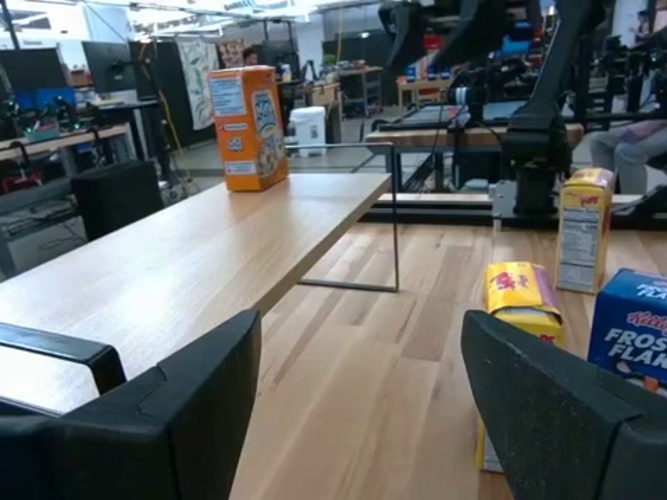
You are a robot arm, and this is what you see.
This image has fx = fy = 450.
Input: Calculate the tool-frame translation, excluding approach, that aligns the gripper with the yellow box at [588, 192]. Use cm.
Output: Move 26.0 centimeters right and 4.3 centimeters down.
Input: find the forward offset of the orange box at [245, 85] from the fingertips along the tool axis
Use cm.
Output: Roughly 37.0 centimeters.
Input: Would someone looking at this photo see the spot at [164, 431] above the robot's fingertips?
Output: No.
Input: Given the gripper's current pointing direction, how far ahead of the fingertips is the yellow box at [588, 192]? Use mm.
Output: About 363 millimeters along the axis.
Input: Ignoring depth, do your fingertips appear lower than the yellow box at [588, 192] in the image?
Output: Yes.
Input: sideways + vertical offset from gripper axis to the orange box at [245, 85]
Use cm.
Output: Move 9.1 centimeters left and 6.0 centimeters up.
